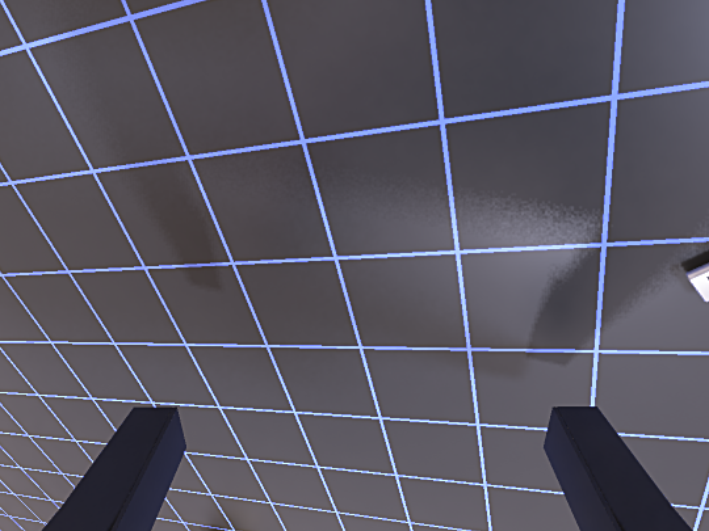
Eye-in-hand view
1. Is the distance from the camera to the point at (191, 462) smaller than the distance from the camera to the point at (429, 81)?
no
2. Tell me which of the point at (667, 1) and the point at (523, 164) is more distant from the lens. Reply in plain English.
The point at (523, 164) sits farther back.
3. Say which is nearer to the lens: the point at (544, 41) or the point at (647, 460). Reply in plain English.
The point at (544, 41) is nearer the lens.
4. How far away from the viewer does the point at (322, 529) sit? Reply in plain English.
About 206 mm from the camera.
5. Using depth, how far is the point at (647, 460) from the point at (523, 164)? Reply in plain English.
Approximately 98 mm.
